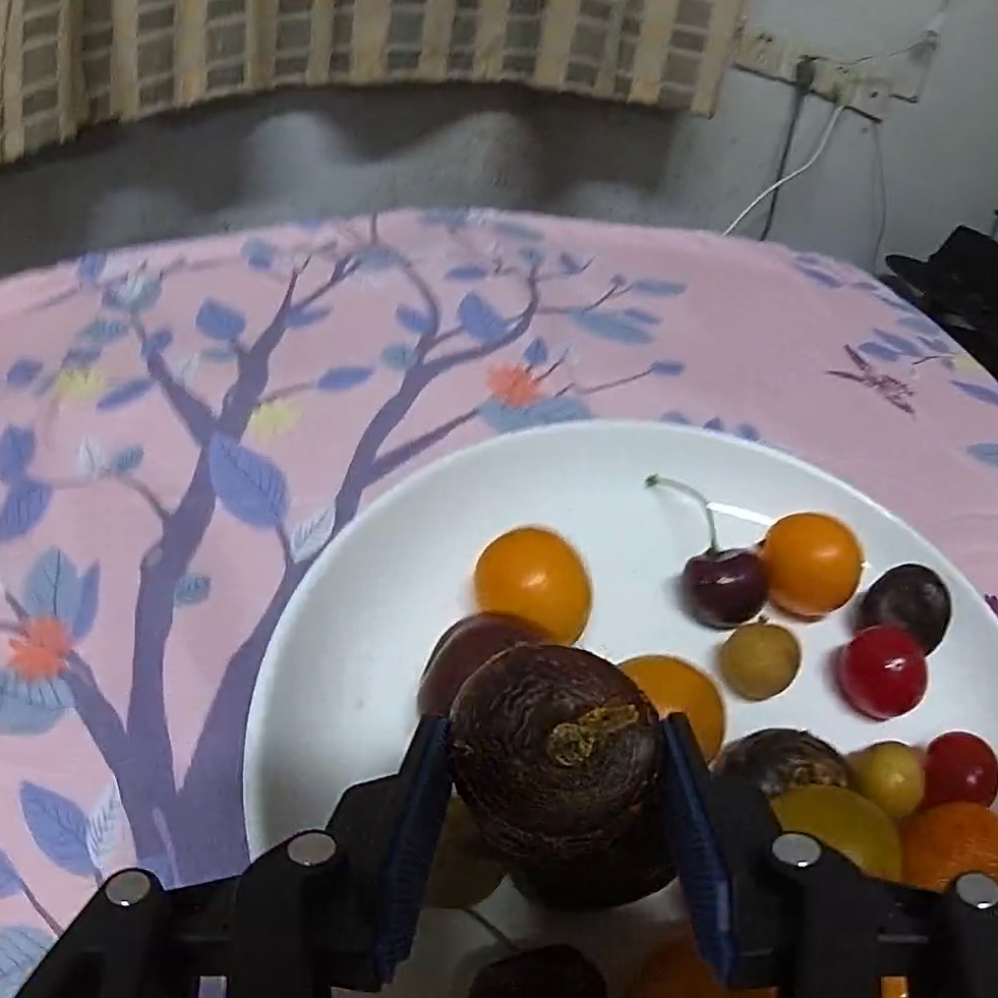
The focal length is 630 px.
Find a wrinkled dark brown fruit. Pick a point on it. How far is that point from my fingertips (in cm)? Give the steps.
Where the fingertips would meet: at (550, 741), depth ≈ 13.1 cm
Wrinkled dark brown fruit: at (555, 784), depth ≈ 10.6 cm
Ahead = object depth − fingertip depth = 10.6 − 13.1 = -2.5 cm
Right of the fingertips ≈ 0.1 cm
Down from the fingertips ≈ 0.1 cm
Distance = √(ahead² + right² + down²) = √((-2.5)² + 0.1² + 0.1²) = 2.5 cm
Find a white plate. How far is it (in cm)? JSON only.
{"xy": [357, 672], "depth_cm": 16.7}
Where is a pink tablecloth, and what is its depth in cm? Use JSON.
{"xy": [52, 540], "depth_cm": 18.6}
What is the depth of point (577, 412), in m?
0.275
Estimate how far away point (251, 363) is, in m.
0.264
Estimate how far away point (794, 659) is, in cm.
18.5
